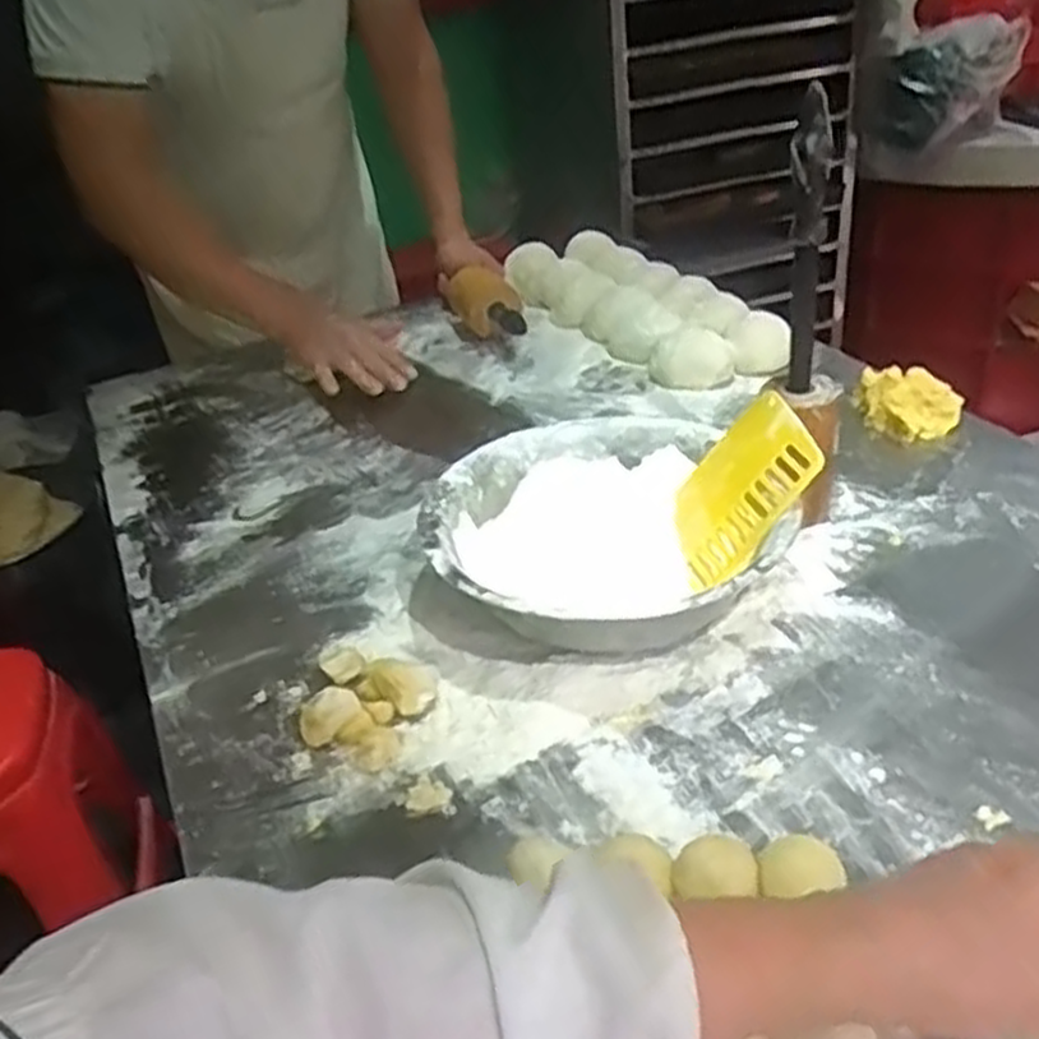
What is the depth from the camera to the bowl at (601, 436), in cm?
78.0
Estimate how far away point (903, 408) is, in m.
0.939
